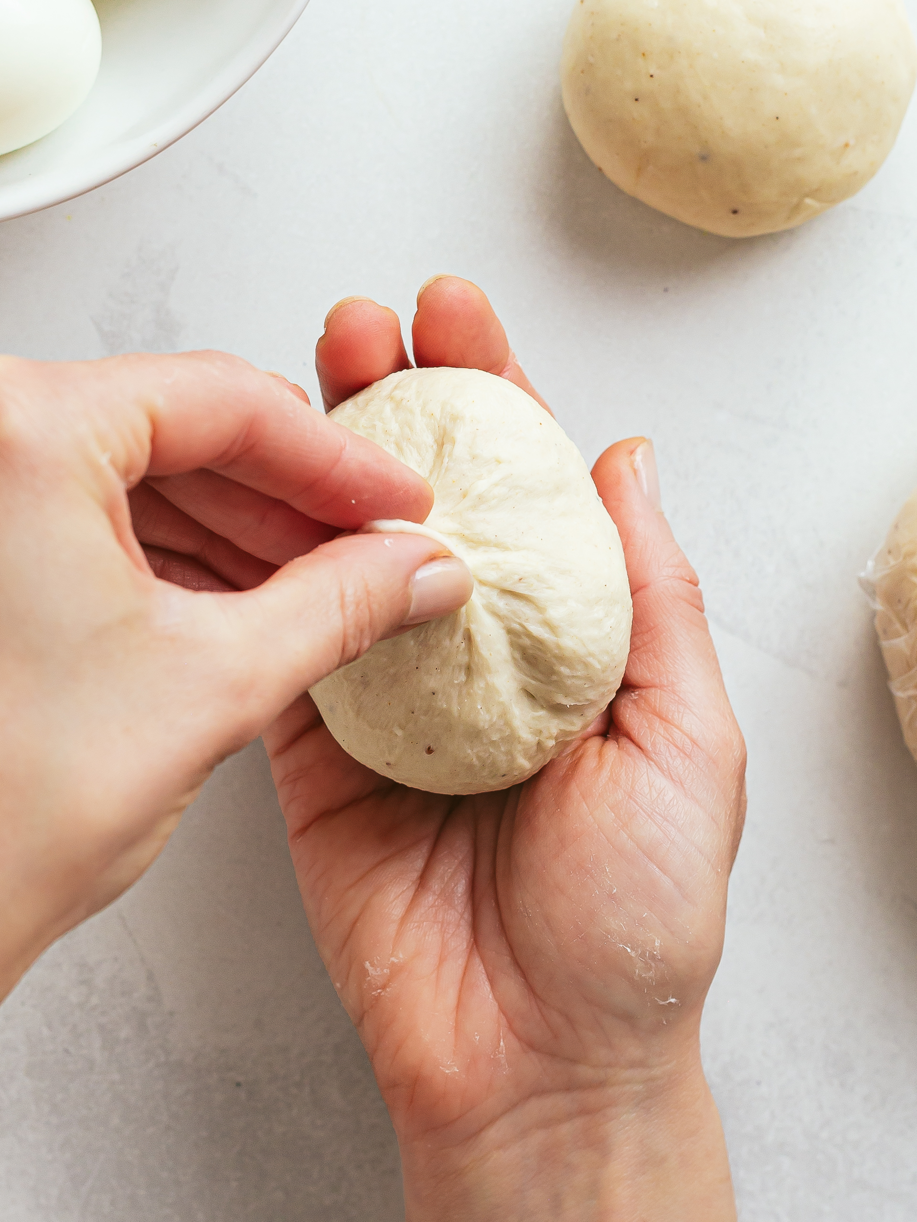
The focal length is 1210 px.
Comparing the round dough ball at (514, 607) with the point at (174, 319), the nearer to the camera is the round dough ball at (514, 607).
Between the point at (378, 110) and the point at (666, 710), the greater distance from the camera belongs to the point at (378, 110).
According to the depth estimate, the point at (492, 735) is 249 mm from the camera.
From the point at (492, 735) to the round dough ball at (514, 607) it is 27 mm.
